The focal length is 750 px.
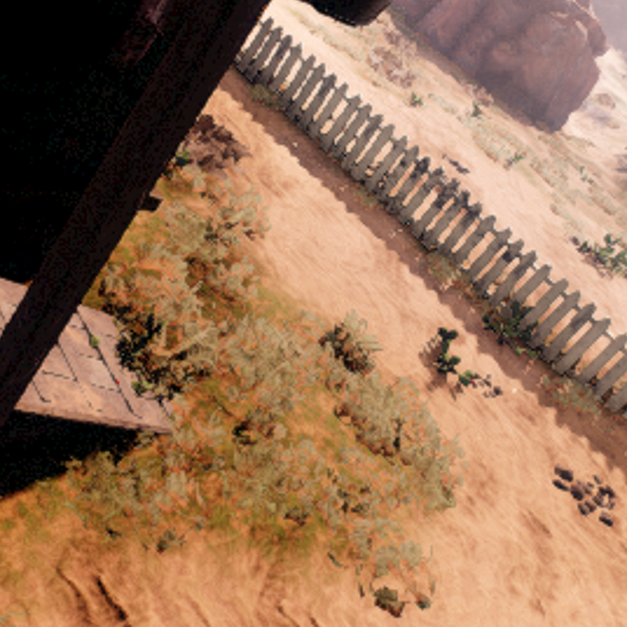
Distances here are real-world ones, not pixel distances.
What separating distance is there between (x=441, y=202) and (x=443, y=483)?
4801mm

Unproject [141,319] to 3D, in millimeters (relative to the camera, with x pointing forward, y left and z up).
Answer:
(5984, 1338, -10)

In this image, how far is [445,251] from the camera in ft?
34.8

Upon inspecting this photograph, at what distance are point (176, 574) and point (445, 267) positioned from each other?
6602 millimetres

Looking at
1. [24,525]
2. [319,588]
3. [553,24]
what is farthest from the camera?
[553,24]

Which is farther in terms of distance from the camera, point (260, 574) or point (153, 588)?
point (260, 574)

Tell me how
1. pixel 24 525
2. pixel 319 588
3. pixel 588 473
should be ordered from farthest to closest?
pixel 588 473
pixel 319 588
pixel 24 525

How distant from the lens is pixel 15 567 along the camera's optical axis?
4.14 metres

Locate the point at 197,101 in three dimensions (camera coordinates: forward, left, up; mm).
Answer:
(2492, 393, 730)

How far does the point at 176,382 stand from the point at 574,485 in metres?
4.70

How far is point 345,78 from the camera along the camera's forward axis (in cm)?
1524

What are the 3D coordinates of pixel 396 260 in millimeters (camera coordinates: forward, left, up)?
(9844, -1110, 739)

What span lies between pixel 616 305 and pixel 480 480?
7.37m

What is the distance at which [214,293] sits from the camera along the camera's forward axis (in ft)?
22.6

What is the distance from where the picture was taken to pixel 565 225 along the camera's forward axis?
599 inches

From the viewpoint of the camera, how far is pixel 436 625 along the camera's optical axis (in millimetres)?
5623

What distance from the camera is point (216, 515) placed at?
16.8 ft

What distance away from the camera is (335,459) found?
623 cm

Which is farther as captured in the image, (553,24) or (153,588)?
(553,24)

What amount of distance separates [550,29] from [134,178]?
24.9m

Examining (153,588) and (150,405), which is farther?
(150,405)

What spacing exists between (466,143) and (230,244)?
9589 millimetres

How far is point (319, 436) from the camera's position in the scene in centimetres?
635
